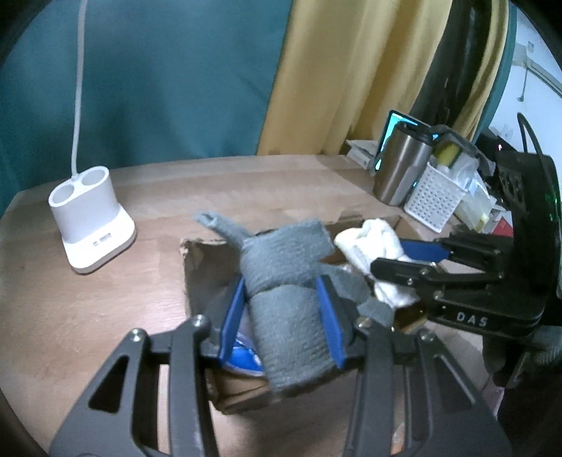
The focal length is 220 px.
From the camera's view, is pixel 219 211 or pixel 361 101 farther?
pixel 361 101

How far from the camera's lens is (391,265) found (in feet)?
0.488

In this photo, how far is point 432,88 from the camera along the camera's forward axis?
2.277 ft

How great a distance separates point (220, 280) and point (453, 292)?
18.4cm

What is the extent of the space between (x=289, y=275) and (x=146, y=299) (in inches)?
6.23

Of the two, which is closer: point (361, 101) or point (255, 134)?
point (255, 134)

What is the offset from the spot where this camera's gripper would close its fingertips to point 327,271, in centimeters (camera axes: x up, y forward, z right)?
(0.7, 0.2, 3.0)

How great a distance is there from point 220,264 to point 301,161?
1.156 ft

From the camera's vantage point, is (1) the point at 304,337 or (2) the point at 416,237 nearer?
(1) the point at 304,337

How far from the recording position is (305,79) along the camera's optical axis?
337 millimetres

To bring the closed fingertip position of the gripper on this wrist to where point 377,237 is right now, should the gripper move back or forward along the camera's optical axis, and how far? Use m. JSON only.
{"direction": "forward", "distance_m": 0.045}

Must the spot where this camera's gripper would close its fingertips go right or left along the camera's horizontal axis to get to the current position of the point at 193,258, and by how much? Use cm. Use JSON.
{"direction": "left", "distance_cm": 6.9}

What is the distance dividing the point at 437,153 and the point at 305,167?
0.938 ft

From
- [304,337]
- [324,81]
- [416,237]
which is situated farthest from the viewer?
[324,81]

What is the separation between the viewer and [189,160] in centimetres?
38.3

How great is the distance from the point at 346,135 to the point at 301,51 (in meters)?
0.295

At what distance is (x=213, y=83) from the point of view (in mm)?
289

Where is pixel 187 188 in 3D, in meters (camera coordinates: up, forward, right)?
(0.064, 0.318, -0.150)

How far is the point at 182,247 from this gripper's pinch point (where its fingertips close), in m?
0.078

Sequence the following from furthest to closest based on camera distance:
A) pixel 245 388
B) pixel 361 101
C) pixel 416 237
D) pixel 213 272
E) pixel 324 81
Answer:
1. pixel 361 101
2. pixel 324 81
3. pixel 416 237
4. pixel 213 272
5. pixel 245 388

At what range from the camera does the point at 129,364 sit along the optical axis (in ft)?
0.156

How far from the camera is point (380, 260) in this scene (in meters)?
0.156

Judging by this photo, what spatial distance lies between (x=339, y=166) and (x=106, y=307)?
0.515 m

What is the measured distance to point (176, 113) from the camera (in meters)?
0.301

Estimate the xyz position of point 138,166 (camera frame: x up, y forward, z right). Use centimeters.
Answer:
(11.8, 33.6, -27.3)

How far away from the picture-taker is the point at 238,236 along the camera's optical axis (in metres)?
0.131

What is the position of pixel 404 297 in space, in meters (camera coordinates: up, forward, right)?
(-0.057, 0.149, 0.101)
